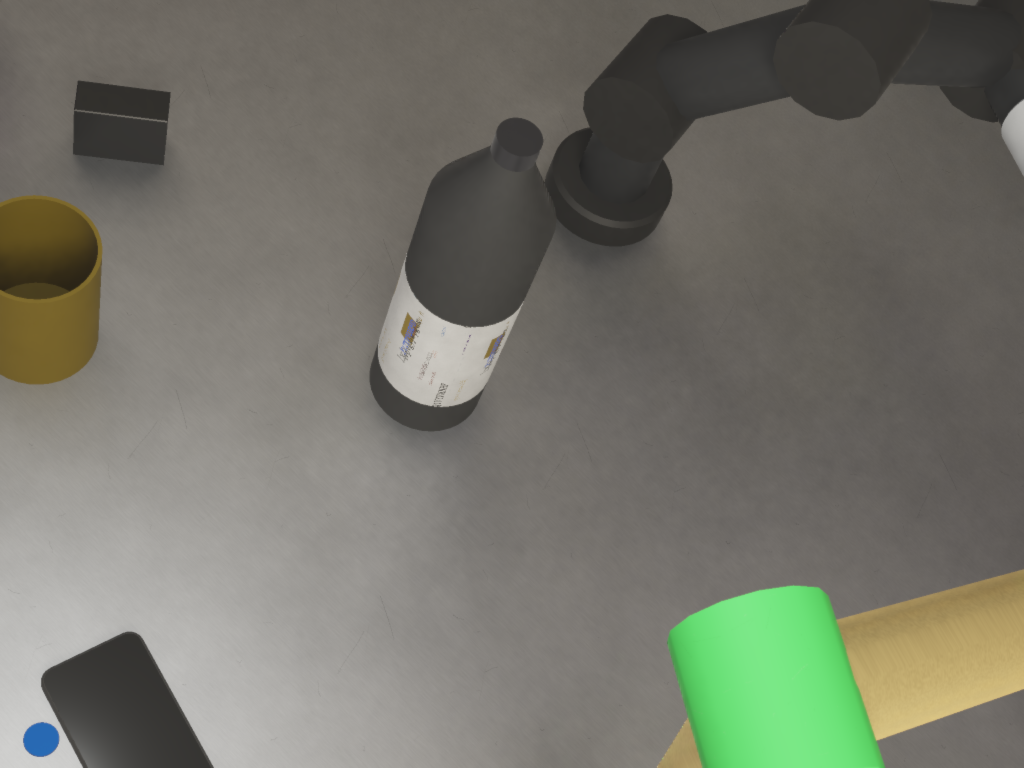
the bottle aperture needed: 85 millimeters
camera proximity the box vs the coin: The coin
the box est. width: 70 millimeters
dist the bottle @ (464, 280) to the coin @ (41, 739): 408 millimeters
